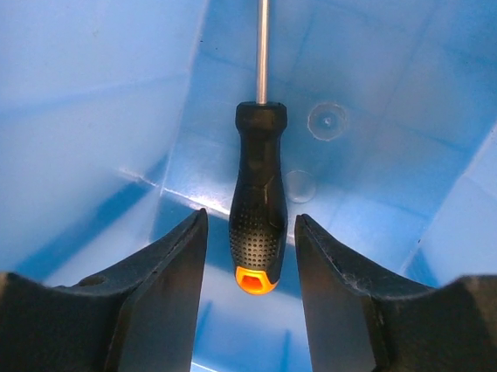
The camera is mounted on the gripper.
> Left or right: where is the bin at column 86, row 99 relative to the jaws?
left
